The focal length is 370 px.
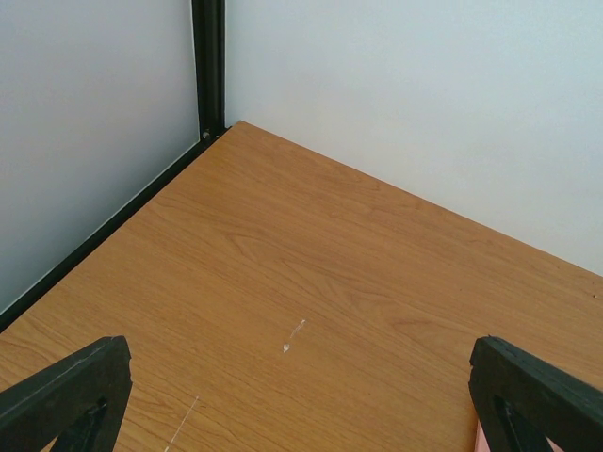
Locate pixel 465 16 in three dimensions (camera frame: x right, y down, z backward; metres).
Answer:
(0.164, -0.207, -0.357)

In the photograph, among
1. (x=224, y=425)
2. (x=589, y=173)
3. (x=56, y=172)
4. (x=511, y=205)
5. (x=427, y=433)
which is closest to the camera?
(x=224, y=425)

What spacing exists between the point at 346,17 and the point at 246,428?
42.4cm

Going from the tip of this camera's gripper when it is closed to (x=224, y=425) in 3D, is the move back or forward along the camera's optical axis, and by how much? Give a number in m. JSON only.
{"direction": "forward", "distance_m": 0.202}

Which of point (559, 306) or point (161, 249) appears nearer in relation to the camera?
point (161, 249)

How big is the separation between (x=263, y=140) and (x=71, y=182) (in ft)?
0.843

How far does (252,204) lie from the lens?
1.506 feet

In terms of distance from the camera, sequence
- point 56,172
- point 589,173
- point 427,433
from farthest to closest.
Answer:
point 589,173, point 56,172, point 427,433

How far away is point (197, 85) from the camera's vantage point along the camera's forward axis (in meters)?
0.526

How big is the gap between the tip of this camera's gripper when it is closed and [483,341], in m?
0.046

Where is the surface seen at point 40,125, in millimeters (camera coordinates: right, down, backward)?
(-241, -96, -340)

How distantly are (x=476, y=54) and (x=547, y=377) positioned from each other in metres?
0.393

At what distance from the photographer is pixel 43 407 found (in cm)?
6.4

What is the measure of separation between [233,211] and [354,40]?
0.797ft

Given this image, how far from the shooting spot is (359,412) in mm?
320

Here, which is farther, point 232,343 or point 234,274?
point 234,274

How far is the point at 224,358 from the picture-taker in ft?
1.090

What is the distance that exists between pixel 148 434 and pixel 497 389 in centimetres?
28.7

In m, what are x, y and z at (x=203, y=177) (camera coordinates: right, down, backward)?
(-0.122, -0.065, -0.475)

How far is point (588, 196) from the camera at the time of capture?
0.418 meters

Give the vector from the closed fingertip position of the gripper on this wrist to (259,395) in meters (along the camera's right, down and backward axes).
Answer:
(-0.034, 0.110, -0.221)

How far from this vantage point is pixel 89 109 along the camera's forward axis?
38.2 cm

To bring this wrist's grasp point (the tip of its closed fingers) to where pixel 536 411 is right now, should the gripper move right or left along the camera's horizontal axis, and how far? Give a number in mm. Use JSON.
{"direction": "right", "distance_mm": 45}

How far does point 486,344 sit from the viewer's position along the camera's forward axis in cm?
8.8

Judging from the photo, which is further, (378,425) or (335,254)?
(335,254)

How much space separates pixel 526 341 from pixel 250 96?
1.533 feet

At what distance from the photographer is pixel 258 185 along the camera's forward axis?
482mm
